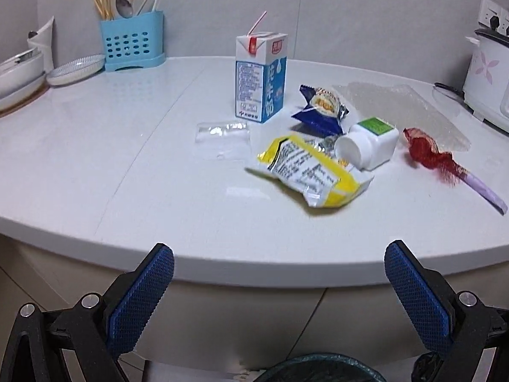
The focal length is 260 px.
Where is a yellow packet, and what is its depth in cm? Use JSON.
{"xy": [307, 170], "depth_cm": 22.3}
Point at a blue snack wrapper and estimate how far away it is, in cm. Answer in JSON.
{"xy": [324, 111], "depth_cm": 30.5}
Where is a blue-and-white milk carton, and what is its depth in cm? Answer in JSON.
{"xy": [260, 53], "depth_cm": 27.6}
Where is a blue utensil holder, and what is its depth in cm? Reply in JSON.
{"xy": [132, 42], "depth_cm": 47.9}
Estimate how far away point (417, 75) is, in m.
0.618
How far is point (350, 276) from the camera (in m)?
0.190
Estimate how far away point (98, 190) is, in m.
0.211
